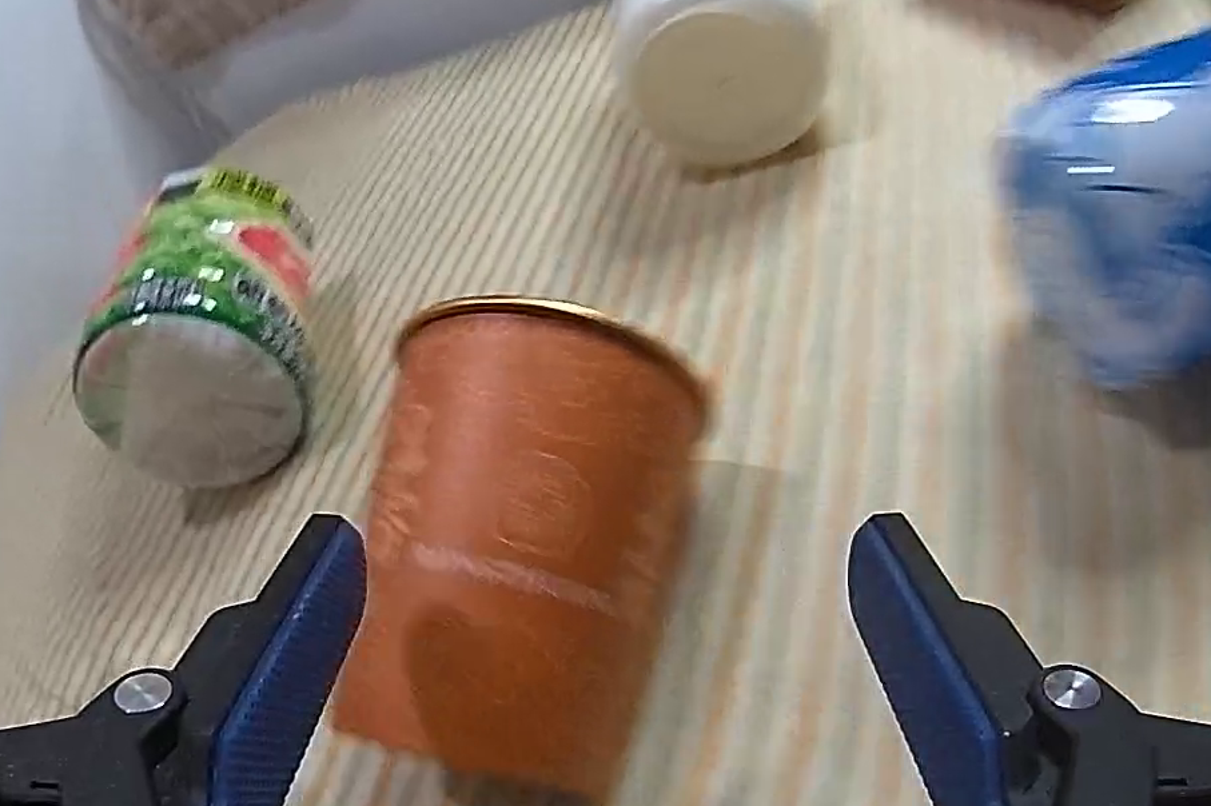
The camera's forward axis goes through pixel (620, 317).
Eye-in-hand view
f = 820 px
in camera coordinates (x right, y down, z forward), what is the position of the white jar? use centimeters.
(3.2, -8.0, 23.0)

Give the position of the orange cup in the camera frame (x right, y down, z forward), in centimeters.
(-1.4, 3.9, 13.4)

